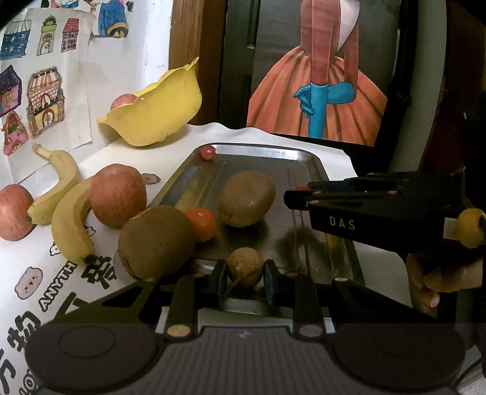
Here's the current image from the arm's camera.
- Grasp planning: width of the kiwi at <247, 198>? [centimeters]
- The kiwi at <247, 198>: about 4.8 centimeters.
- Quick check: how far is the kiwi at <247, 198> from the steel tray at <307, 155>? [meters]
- Close to 0.207 meters.
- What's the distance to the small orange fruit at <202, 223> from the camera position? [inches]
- Depth: 7.6 inches.
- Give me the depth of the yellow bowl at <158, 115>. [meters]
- That's 0.317 meters.
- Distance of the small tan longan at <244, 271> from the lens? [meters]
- About 0.143 meters from the camera.
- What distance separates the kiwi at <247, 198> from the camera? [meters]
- That's 0.205 meters.
